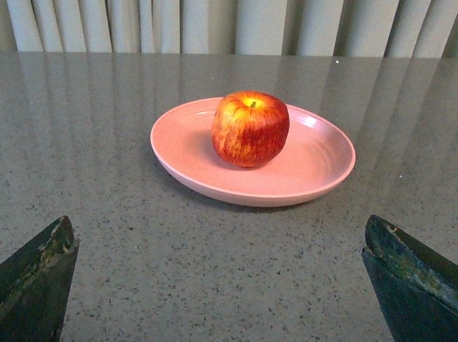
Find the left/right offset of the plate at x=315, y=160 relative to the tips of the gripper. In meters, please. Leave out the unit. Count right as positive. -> 0.123
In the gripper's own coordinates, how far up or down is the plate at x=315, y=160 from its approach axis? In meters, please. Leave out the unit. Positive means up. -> -0.113
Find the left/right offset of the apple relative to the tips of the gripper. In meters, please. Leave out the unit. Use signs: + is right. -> 0.049
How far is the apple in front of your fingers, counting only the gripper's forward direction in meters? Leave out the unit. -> 0.189
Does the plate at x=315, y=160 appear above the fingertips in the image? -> yes
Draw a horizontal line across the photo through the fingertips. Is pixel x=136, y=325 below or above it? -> below
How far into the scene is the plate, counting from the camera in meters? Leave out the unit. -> 0.342
